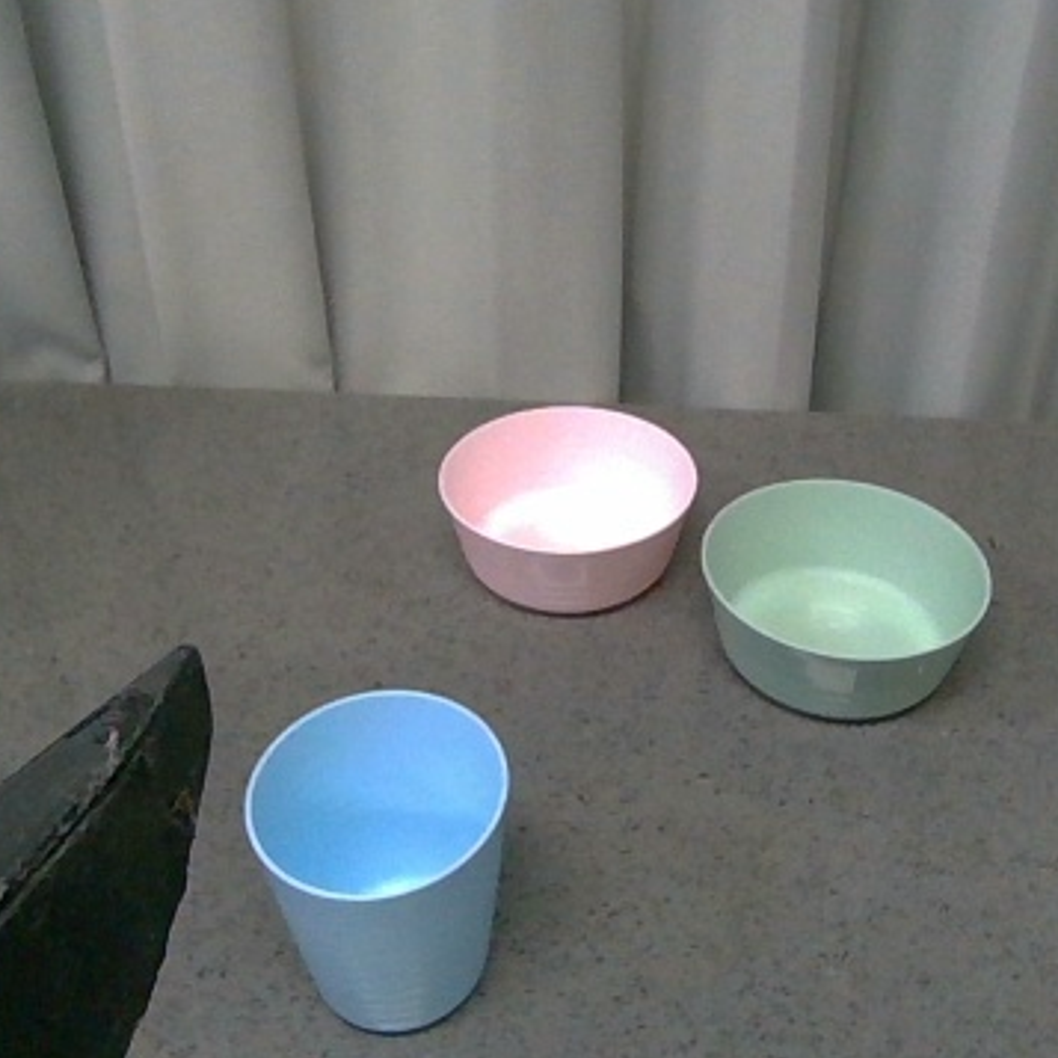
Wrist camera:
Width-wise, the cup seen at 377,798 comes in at 69mm.
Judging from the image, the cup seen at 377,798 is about 100mm long.
